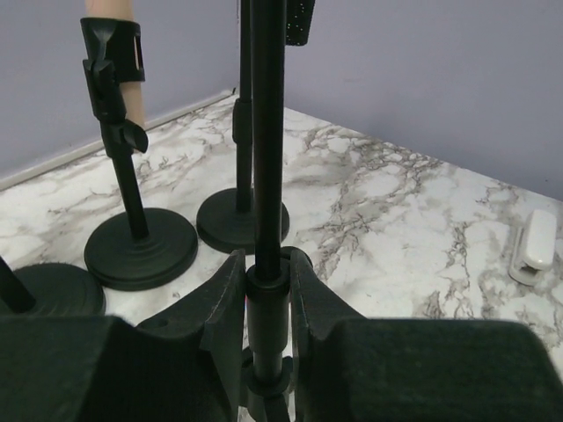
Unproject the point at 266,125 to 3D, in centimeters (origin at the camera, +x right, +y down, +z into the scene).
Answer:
(-0.5, -2.6, 10.1)

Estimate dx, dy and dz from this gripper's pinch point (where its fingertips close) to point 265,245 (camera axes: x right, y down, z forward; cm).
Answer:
(0.0, -0.8, -2.8)

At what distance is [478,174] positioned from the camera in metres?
0.561

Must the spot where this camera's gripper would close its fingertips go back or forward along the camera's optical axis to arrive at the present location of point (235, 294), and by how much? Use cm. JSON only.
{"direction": "back", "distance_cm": 5.4}

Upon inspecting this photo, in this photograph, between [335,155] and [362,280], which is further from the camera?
[335,155]

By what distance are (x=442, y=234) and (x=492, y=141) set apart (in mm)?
231

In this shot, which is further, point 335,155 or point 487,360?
point 335,155

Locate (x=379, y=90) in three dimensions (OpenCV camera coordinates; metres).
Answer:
(0.170, -0.222, 0.613)

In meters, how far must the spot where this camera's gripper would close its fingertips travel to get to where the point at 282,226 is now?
0.250

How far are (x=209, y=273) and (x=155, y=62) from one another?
0.425 meters

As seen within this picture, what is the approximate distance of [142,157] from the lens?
51.4 centimetres

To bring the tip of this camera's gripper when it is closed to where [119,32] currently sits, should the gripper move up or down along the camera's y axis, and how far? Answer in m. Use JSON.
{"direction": "up", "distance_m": 0.159}

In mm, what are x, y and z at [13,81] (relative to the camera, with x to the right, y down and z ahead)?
(-340, -168, 429)

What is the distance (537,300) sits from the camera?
36.1 centimetres

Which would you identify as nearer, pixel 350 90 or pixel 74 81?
pixel 74 81

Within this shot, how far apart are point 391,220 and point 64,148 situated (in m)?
0.484

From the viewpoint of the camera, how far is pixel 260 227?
0.120 m

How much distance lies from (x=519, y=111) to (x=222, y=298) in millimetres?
589

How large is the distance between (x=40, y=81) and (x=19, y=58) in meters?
0.033

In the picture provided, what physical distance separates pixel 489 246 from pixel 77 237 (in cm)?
48.2

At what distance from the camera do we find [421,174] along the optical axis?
542 millimetres

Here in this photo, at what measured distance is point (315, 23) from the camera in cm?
61.8

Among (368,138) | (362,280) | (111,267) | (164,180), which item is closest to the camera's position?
(111,267)

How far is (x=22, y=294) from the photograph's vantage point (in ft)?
0.885

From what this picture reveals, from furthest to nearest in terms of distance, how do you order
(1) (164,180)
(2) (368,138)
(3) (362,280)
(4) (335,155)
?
(2) (368,138) → (4) (335,155) → (1) (164,180) → (3) (362,280)

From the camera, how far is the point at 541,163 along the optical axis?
0.530m

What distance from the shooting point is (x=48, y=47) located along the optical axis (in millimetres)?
446
